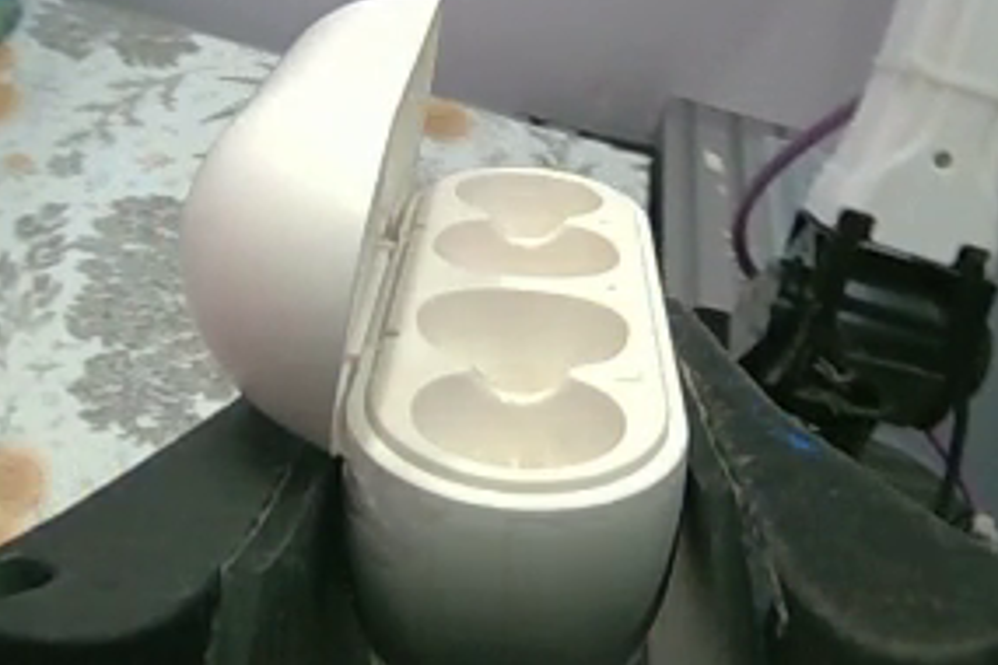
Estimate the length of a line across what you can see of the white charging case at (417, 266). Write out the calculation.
Actual size ≈ 5.4 cm
Edges: (294, 43), (633, 656)
Size in pixels = √((633 - 294)² + (656 - 43)²) = 700 px
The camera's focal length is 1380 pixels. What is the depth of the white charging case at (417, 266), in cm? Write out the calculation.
Distance from the camera = focal length · actual size / size in pixels = 1380 · 5.4 / 700 = 10.6 cm
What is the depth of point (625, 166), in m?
0.78
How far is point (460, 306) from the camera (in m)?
0.11
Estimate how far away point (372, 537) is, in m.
0.09
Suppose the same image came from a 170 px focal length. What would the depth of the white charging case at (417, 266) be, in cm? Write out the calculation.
Distance from the camera = focal length · actual size / size in pixels = 170 · 5.4 / 700 = 1.3 cm
